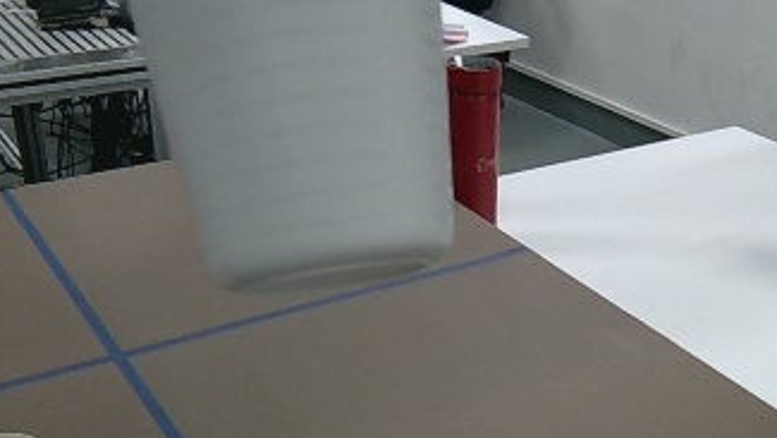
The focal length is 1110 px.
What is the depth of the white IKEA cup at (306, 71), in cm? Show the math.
Actual size ≈ 7.7 cm
Edges: (154, 89), (441, 56)
Size in the image = sqrt((441 - 154)^2 + (89 - 56)^2) = 289 px
Depth = focal length * actual size / size in the image = 1110 * 7.7 / 289 = 29.6 cm
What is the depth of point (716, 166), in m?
1.617
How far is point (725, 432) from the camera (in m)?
0.830
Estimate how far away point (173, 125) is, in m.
0.295
